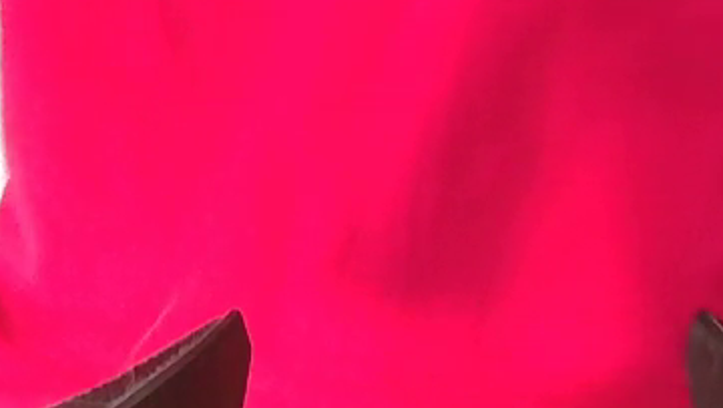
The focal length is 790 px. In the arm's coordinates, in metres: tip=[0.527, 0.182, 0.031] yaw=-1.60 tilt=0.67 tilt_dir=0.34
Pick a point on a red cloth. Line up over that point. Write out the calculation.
Red cloth: at (380, 47)
Going straight down, the gripper lands at: (482, 317)
Gap right in the image ≈ -0.020 m
Gap up in the image ≈ 0.053 m
Image right, in the arm's axes = (cos(yaw), sin(yaw)) = (cos(-1.60), sin(-1.60)) = (-0.029, -1.000)
Image up, in the arm's axes = (-sin(yaw), cos(yaw)) = (1.000, -0.029)
Move = gap right × image right + gap up × image up = -0.020 × (-0.029, -1.000) + 0.053 × (1.000, -0.029) = (0.054, 0.018) m
Target = tip + move = (0.527, 0.182) + (0.054, 0.018) = (0.581, 0.200) m
Length of the move = √(0.054² + 0.018²) = 0.057 m
Lined up to begin with (within 0.02 m)? 0.057 ≥ 0.02, so no
